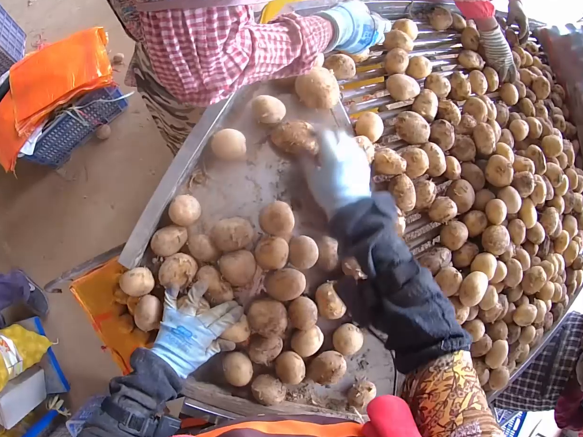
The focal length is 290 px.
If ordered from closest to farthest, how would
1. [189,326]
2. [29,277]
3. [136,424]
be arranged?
[136,424] < [189,326] < [29,277]

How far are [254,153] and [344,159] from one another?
18.3 cm

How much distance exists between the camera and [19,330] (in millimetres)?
809

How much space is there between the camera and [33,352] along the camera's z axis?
78.4 cm

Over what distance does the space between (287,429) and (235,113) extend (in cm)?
48.3

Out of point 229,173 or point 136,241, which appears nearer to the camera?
point 136,241

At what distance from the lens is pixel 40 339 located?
85.8 centimetres

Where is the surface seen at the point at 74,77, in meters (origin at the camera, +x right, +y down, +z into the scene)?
(-0.793, -0.536, 0.769)

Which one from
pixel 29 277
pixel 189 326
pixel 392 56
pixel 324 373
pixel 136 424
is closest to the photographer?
pixel 136 424

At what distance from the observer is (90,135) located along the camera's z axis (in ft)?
3.549

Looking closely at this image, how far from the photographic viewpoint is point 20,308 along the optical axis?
0.859 metres

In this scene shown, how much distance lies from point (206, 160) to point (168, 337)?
0.290 metres

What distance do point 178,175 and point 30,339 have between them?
1.200m

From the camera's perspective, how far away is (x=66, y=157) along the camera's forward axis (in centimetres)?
103.7

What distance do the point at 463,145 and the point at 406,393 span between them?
46.6cm

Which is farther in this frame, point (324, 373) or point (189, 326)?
point (324, 373)

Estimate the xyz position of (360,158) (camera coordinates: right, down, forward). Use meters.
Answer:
(0.096, -0.082, 0.389)

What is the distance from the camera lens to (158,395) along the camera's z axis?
29.9 cm

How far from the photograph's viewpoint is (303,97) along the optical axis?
18.17 inches

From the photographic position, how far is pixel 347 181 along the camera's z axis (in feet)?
1.212

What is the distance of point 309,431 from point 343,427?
3.8 cm

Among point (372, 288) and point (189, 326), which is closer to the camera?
point (372, 288)

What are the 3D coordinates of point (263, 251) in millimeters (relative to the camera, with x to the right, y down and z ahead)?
(-44, 51, 452)
